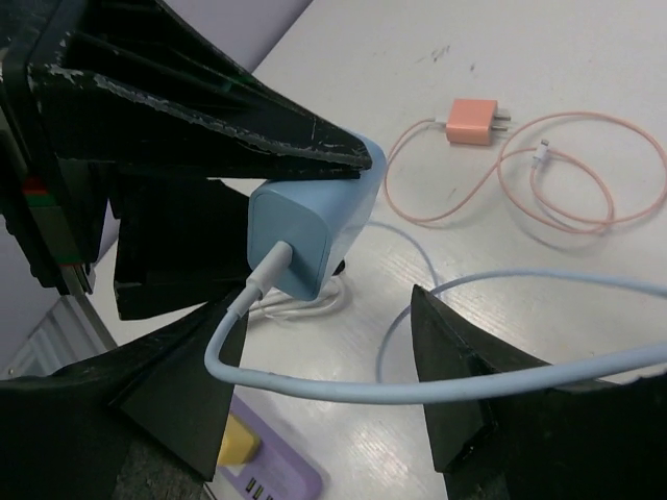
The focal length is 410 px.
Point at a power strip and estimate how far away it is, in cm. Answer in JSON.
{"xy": [278, 476], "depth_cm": 35.0}
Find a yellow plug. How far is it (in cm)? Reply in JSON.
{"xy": [239, 443], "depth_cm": 34.2}
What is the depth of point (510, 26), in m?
0.458
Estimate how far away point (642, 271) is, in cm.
32.5
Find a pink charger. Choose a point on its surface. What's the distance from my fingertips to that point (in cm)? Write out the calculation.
Where the fingertips would meet: at (326, 298), depth ≈ 14.9 cm
Pink charger: at (474, 123), depth ≈ 40.1 cm
Ahead = object depth − fingertip depth = 40.1 − 14.9 = 25.2 cm
Right of the fingertips ≈ 13.6 cm
Down from the fingertips ≈ -14.1 cm
Straight-line distance = √(ahead² + right² + down²) = √(25.2² + 13.6² + (-14.1)²) = 31.9 cm
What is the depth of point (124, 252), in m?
0.140
